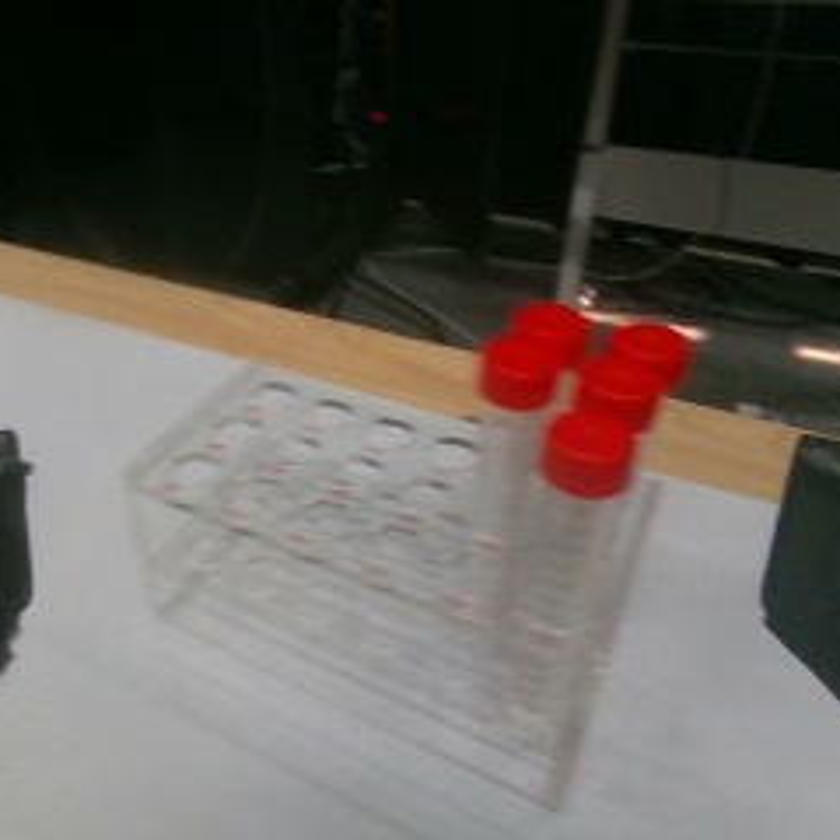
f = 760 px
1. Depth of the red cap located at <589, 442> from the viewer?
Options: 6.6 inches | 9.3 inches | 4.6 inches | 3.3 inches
6.6 inches
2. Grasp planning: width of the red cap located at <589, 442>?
0.7 inches
